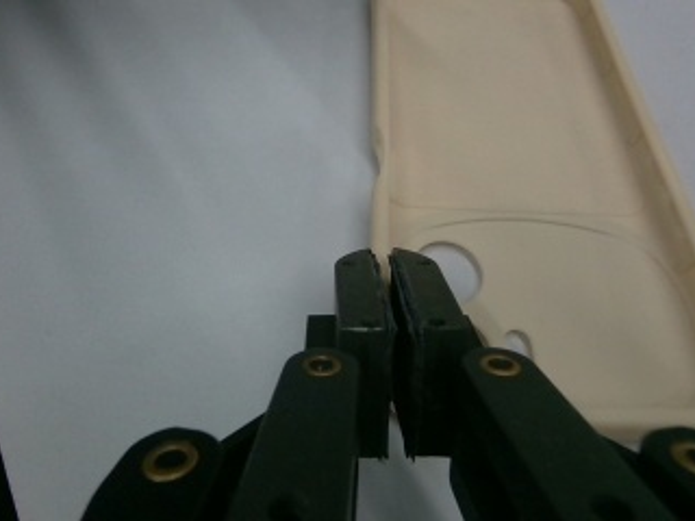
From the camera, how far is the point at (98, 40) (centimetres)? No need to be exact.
16 centimetres or so.
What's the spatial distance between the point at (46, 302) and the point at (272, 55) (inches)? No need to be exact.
Straight line: 4 inches.
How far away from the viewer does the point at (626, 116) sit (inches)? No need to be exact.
6 inches from the camera.
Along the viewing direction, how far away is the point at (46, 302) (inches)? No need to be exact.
It's roughly 4 inches from the lens.
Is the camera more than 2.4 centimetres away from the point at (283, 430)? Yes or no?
Yes
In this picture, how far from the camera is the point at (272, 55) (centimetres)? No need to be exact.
Approximately 16 centimetres.
